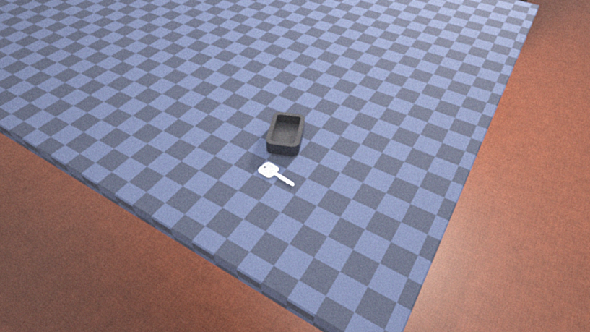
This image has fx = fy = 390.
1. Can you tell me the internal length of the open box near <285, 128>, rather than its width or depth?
6.1 cm.
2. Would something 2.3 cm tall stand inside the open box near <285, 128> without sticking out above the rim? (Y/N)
N.
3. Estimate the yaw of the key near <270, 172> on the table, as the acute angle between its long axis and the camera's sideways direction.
38°.
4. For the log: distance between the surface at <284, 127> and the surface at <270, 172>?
9.4 cm.
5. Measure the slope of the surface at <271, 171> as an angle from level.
1°.
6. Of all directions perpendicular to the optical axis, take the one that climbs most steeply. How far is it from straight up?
47°.
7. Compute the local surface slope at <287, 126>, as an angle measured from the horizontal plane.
1°.
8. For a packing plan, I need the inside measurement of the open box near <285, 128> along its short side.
3.7 cm.
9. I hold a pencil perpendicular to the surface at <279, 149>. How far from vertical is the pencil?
90°.
